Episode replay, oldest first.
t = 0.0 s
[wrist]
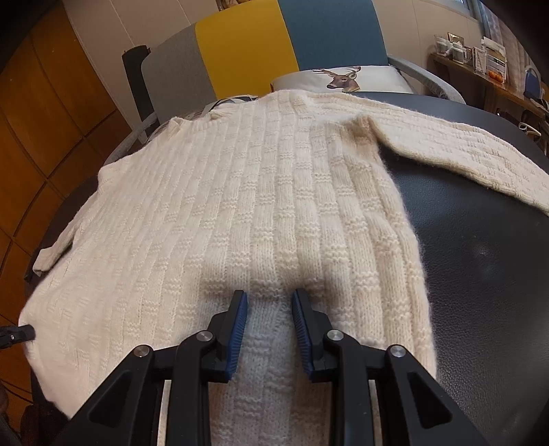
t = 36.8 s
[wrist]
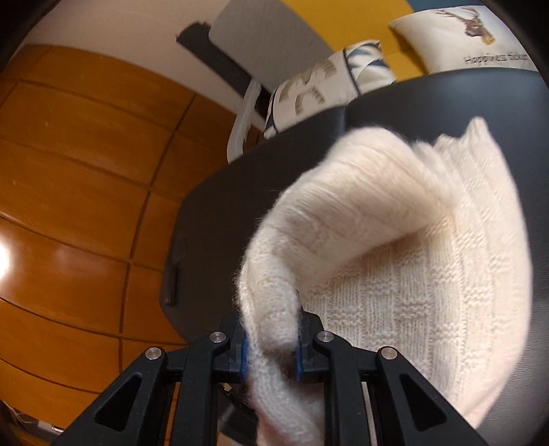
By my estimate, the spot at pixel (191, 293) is 58.6 centimeters from the camera.
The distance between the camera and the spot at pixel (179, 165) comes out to 105.2 centimeters.
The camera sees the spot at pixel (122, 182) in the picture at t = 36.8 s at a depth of 82.8 centimeters.
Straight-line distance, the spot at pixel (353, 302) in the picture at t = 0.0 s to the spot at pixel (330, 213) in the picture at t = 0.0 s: 6.0 centimeters.
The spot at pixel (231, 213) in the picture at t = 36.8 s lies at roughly 51.3 centimeters from the camera.
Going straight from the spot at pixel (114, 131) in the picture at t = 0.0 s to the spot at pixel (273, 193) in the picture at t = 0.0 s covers 161.3 centimeters.
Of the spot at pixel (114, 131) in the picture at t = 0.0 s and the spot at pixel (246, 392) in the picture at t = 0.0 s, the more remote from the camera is the spot at pixel (114, 131) in the picture at t = 0.0 s.
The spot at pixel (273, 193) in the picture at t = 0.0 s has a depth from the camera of 16.2 centimeters.
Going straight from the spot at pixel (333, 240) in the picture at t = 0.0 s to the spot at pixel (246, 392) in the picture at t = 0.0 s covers 9.9 centimeters.
